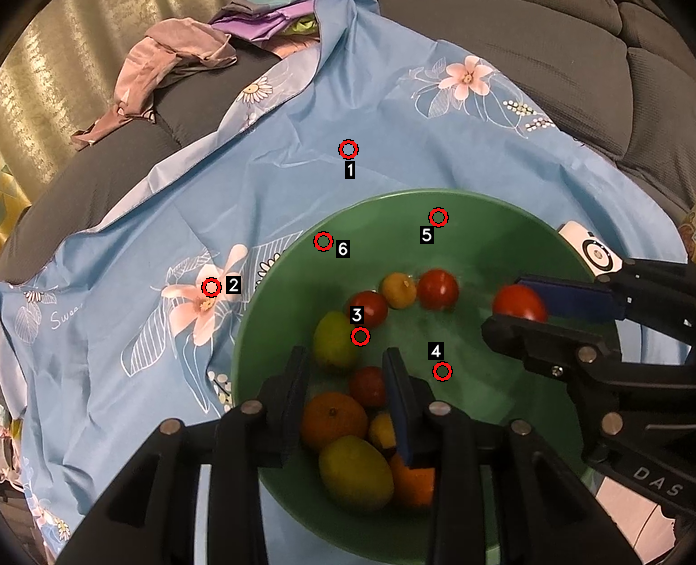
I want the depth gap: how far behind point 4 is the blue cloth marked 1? Relative to the camera, the blue cloth marked 1 is deeper than point 4 by 19.0 cm.
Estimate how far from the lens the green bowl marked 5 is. Along the camera's viewing axis, the green bowl marked 5 is 17.6 cm out.
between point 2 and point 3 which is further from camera Comparing how far point 2 and point 3 are from the camera, the farther is point 2.
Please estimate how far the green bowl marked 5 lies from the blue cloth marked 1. The straight-line distance between the green bowl marked 5 and the blue cloth marked 1 is 24.5 cm.
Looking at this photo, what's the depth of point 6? Relative to the camera, point 6 sits at a depth of 17.3 cm.
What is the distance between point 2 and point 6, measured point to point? The direct distance between point 2 and point 6 works out to 13.9 cm.
